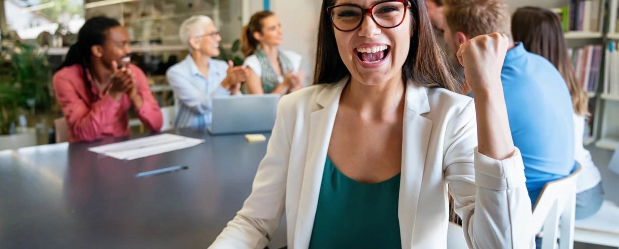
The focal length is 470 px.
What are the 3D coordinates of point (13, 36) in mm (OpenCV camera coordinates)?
(-2244, -668, 3568)

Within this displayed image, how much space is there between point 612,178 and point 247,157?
291 cm

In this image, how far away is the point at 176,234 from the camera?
1241mm

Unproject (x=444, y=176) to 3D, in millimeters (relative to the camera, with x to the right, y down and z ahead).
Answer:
(289, 111, 1006)

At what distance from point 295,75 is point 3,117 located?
7.63 feet

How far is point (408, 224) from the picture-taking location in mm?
1003

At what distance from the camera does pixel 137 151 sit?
2094 mm

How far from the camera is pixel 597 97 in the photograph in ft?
12.4

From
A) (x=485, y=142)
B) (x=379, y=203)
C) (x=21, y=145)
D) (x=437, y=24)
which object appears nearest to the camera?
(x=485, y=142)

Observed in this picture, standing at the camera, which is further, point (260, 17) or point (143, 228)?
point (260, 17)

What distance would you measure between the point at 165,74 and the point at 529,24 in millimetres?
3291

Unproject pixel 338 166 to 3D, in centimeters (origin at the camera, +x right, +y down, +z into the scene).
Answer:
(7, 10, 115)

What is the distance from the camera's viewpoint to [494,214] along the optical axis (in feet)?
2.77

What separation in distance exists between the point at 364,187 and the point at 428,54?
1.15ft

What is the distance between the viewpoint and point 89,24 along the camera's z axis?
284 centimetres

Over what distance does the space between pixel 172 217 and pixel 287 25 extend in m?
4.16

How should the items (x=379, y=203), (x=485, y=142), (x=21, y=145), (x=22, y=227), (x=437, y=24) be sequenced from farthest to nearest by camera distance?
(x=21, y=145)
(x=437, y=24)
(x=22, y=227)
(x=379, y=203)
(x=485, y=142)

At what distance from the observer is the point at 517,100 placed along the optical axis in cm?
166

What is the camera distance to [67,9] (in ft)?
12.5

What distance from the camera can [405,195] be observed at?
1.00 m

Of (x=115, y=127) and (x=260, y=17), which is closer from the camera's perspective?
(x=115, y=127)

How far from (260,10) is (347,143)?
14.2ft

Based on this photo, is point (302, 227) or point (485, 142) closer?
point (485, 142)
